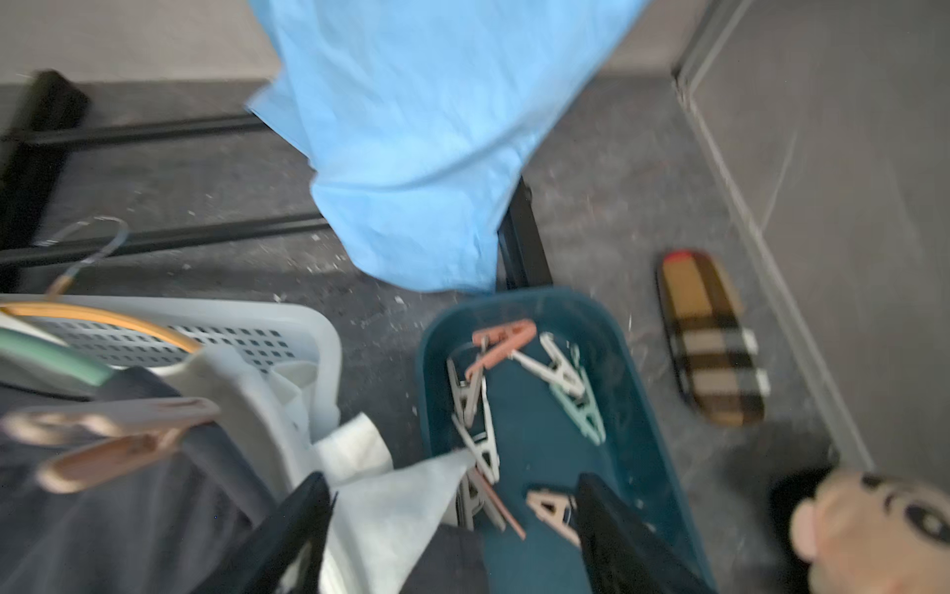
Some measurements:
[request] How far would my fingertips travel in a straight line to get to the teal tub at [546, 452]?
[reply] approx 0.214 meters
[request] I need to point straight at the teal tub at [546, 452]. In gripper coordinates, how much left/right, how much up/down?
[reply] right by 0.073 meters, then down by 0.148 meters
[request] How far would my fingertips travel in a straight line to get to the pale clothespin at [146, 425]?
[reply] approx 0.117 meters
